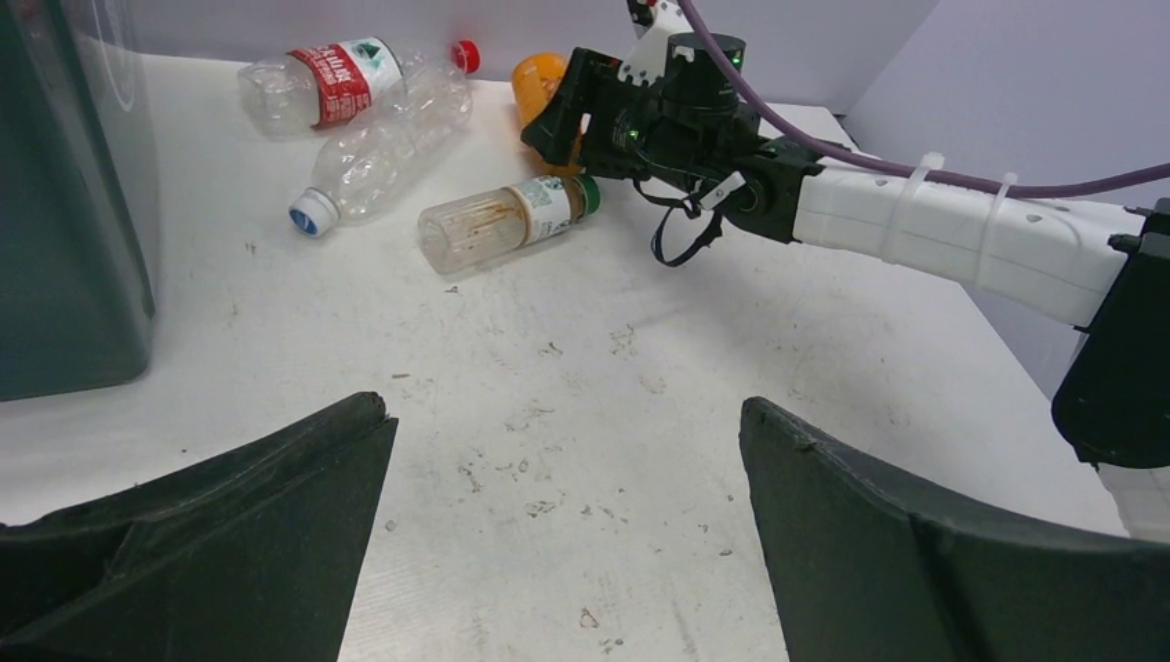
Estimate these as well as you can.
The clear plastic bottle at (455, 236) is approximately 49 mm in width.
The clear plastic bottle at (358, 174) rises 42 mm from the work surface.
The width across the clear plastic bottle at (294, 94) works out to 64 mm.
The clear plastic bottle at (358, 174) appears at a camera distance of 487 mm.
